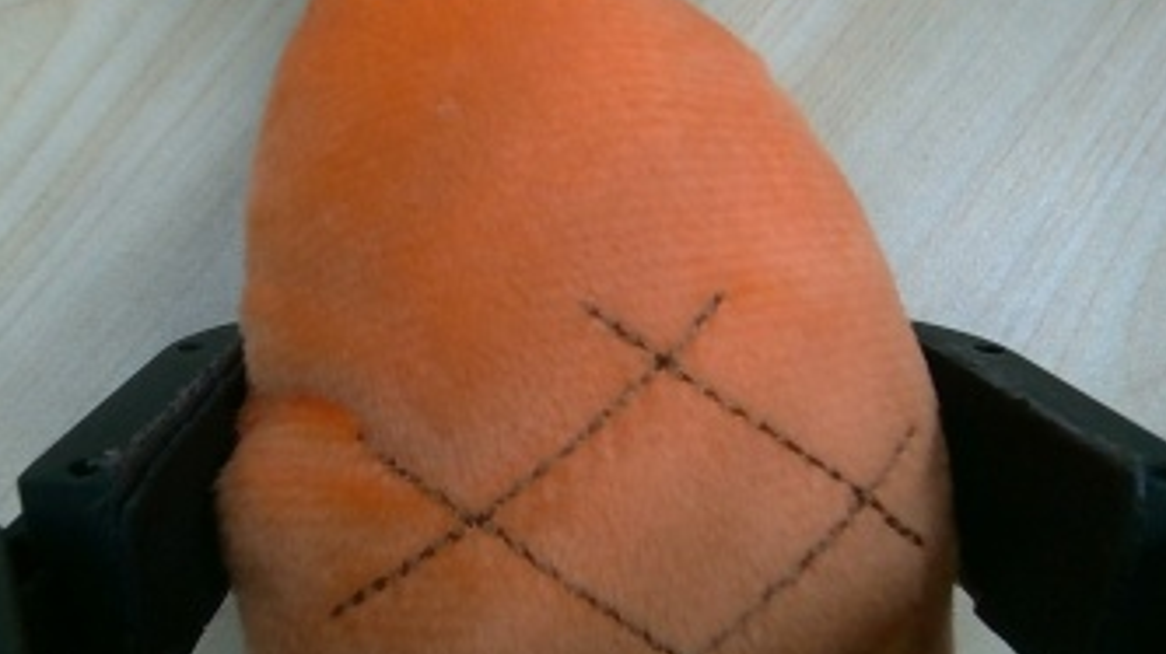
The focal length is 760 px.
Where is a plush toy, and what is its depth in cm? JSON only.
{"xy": [586, 498], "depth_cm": 5.8}
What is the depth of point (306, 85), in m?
0.067
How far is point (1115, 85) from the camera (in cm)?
12.1
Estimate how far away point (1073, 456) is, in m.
0.067
